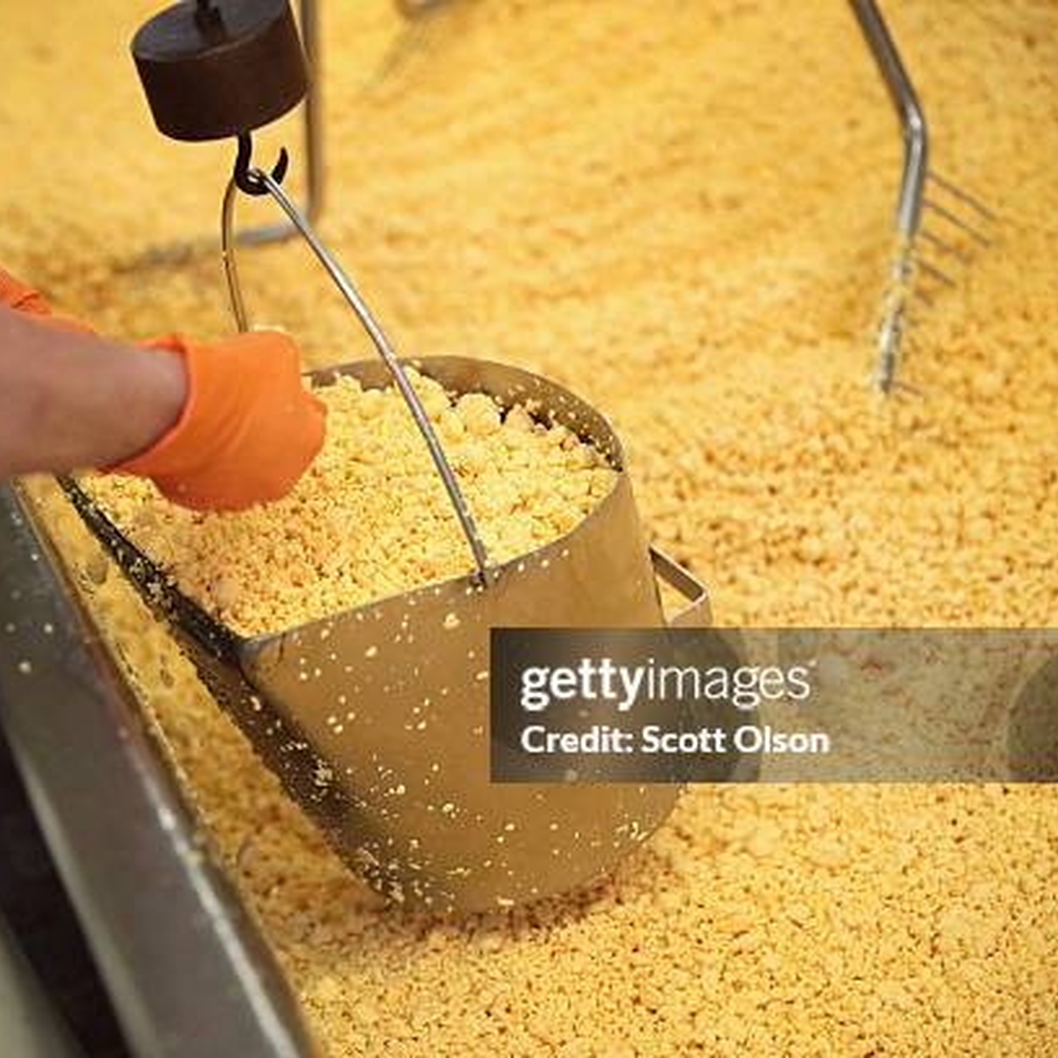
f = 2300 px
(1) Is the spot at 857,735 nearer the camera than the spot at 527,696, or is it the reverse?
Solution: the spot at 527,696
(2) I want to know how far the stainless steel scoop at 429,675 is from the camera. Give it in cm. Round it. Don't use digits.
Solution: one hundred thirty centimetres
(3) Find the real distance, not the image one, between the stainless steel scoop at 429,675 and the spot at 755,831. Give it in cm. Round it. Don't use digits.
Solution: thirty-four centimetres
(4) Camera-to-spot at 224,608 range? Give it in cm. Round it. Don't use digits.
Solution: one hundred thirty-one centimetres
(5) How much distance separates the camera from the spot at 755,831? Give it in cm. Round it. Don't use digits.
Solution: one hundred fifty-two centimetres
(6) how far between the spot at 224,608 and the spot at 857,735
Give it in cm. Round it. Don't use digits.
Solution: fifty-one centimetres
